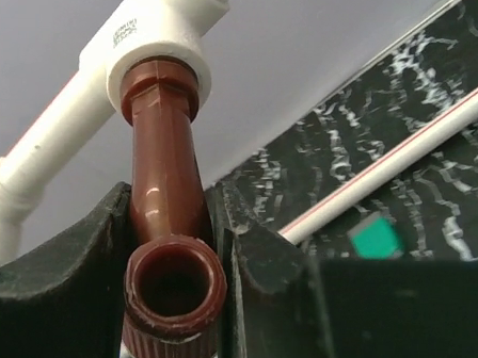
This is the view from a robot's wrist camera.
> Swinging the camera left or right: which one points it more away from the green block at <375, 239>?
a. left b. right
a
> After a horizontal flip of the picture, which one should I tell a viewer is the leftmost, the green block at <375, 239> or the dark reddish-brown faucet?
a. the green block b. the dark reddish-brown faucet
a
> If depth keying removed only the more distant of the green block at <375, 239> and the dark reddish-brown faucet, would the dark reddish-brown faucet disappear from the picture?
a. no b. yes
a
